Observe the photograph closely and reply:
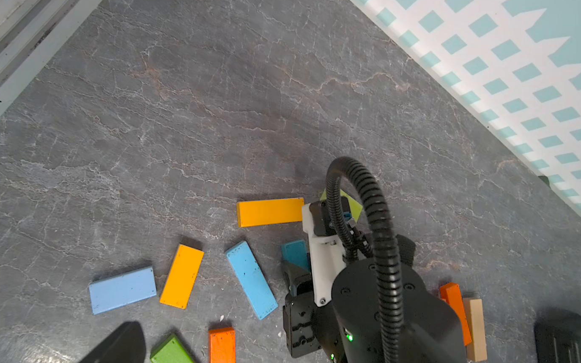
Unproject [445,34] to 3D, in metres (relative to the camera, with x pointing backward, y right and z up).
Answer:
(-0.531, 0.275, 0.247)

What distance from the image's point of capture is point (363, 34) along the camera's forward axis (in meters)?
0.493

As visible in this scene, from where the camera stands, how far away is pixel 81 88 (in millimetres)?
297

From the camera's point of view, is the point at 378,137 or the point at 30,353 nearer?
the point at 30,353

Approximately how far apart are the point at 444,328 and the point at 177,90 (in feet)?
1.117

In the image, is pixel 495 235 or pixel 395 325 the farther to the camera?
pixel 495 235

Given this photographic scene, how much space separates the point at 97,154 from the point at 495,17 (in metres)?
0.608

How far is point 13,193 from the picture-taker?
26.0 centimetres

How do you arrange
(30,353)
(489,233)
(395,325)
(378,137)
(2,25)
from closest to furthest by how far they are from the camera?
(395,325)
(30,353)
(2,25)
(378,137)
(489,233)

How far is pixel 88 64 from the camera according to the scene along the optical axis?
0.992ft

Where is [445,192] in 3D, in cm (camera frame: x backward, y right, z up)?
(-52.6, 27.2, -1.8)

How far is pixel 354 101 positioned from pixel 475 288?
0.375m

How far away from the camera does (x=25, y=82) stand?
0.276m

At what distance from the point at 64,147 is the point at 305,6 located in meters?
0.384

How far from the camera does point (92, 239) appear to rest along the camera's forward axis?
0.933 ft

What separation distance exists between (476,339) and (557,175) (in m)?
0.466

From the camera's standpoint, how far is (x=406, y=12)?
52.3cm

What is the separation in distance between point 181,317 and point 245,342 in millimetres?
83

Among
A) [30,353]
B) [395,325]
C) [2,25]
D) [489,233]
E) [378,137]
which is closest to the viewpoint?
[395,325]

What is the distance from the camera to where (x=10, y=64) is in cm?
28.8

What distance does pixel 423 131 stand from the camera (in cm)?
52.5

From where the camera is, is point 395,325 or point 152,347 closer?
point 395,325

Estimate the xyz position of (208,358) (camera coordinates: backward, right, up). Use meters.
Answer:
(-0.319, -0.095, -0.190)
